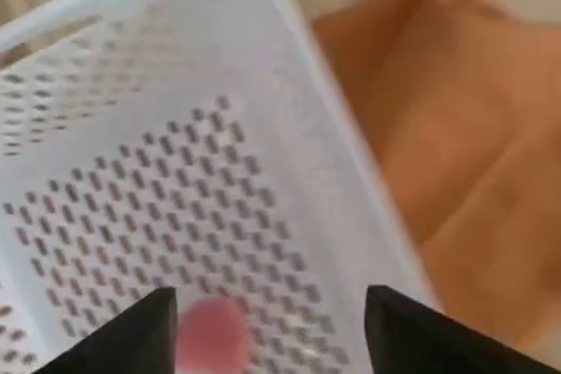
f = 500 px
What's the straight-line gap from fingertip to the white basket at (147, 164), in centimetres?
11.3
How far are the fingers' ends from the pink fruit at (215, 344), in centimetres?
8.9
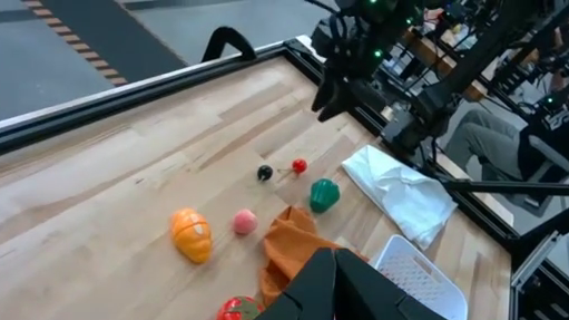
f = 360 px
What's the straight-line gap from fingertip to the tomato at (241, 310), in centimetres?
29.8
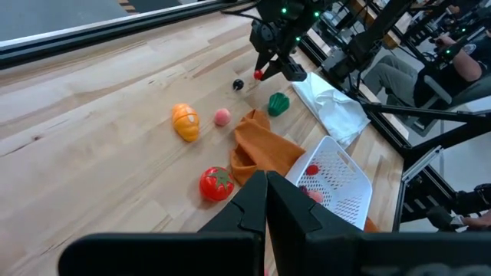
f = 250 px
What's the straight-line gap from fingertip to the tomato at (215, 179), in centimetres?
27.7
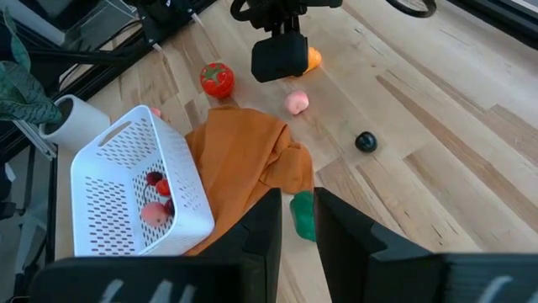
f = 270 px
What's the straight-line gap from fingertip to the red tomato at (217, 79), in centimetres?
35.1
